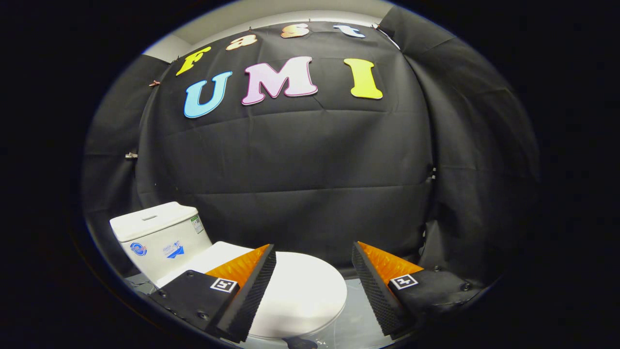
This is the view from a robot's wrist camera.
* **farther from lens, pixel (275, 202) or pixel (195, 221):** Pixel (275, 202).
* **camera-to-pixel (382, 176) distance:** 66.7 centimeters.
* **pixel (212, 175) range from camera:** 65.4 centimeters.
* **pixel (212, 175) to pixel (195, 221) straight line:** 29.4 centimeters.
